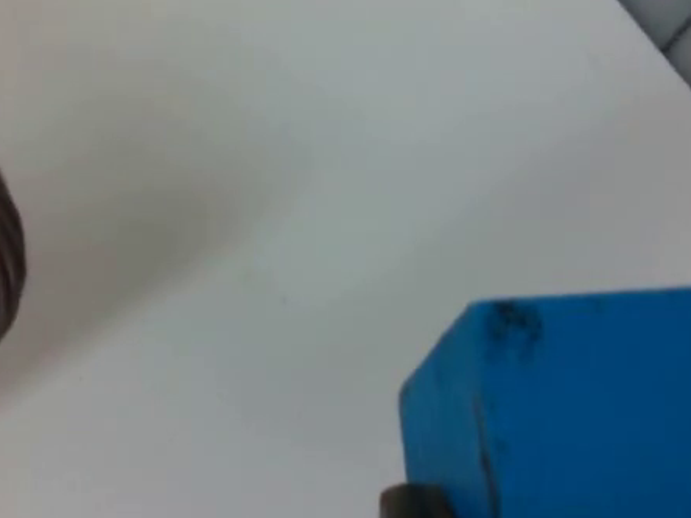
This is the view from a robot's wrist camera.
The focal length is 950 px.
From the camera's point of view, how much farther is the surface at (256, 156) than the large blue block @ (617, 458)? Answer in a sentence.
From the viewpoint, the surface at (256, 156) is farther than the large blue block @ (617, 458) by approximately 34.8 cm.

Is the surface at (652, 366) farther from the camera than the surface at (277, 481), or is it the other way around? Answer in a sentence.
Between the surface at (277, 481) and the surface at (652, 366), the one that lies farther from the camera is the surface at (277, 481).

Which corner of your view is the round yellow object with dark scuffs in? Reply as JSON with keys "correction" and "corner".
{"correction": "The scuffed object is blue and box-like, not round and yellow", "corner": "lower right"}

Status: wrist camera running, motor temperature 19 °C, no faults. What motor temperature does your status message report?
19 °C

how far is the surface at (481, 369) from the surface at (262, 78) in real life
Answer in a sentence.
distance from the surface at (262, 78) to the surface at (481, 369) is roughly 37.2 cm

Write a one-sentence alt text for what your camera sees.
A blurry close-up of a scuffed blue block-like object over a plain pale surface, with a dark brown rounded shape at the left edge.

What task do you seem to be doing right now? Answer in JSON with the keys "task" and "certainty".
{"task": "unclear; possibly approaching or handling something on a pale surface", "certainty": "low"}

